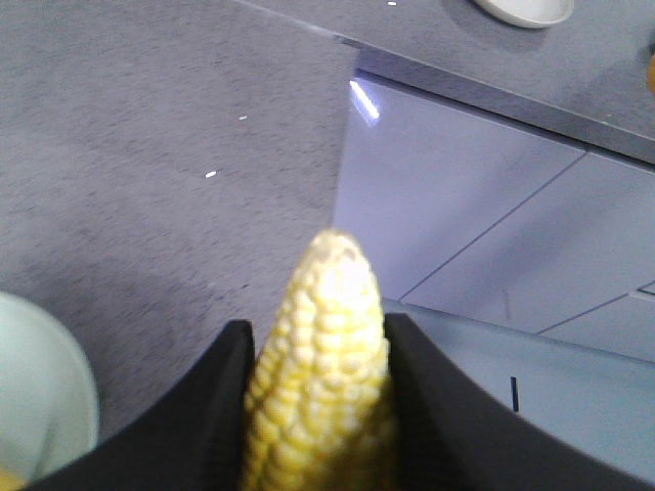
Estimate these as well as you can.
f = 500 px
Report the depth value at the spot at pixel [148, 174]. Measure in mm. Digits only. 441
I'm wondering how far the spot at pixel [14, 320] is from the spot at pixel [640, 282]. Measure in mm. Digits only. 1149
how far is it the spot at pixel [273, 436] to the spot at pixel [74, 62]
Measure in mm. Digits only. 494
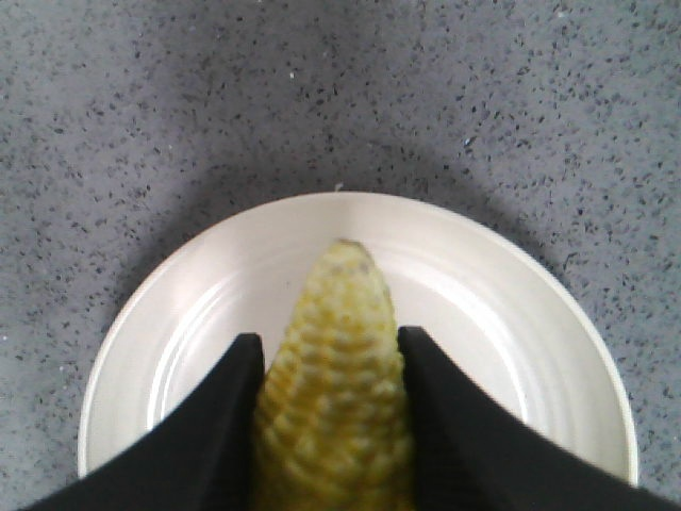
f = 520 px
Report the depth value at the spot at pixel [80, 465]. Measure in mm. Digits only. 197
I'm wondering how far the spot at pixel [328, 382] is from the spot at pixel [238, 186]. Measure in mm. Digits only. 134
how far is it the spot at pixel [80, 465] to the spot at pixel [389, 308]
Measure in mm. Digits only. 160
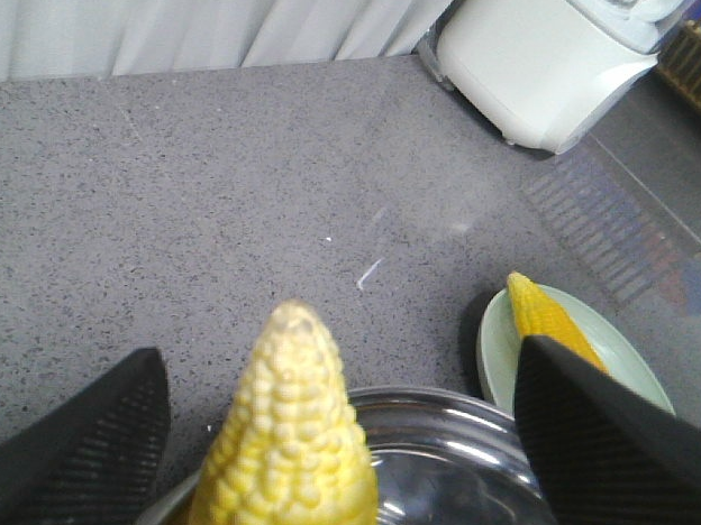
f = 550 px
Report the depth value at the spot at pixel [167, 49]. Measure in mm. Digits only. 421
I'm wondering how far the spot at pixel [167, 49] is from the spot at pixel [686, 49]. Measure in mm. Digits only. 993
how far is it the spot at pixel [544, 504] to the spot at pixel [201, 60]
Measure in mm. Digits only. 410
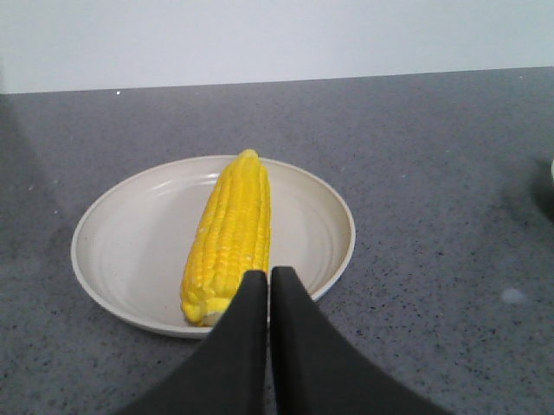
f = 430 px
Report the depth value at the spot at pixel [113, 150]. Measure in mm. Digits only. 451
I'm wondering how far the spot at pixel [468, 313] is from the spot at pixel [113, 150]. Measure in mm. Digits only. 359
how far is it the spot at pixel [244, 328] to the spot at pixel [144, 232]
Measure in mm. Digits only. 254
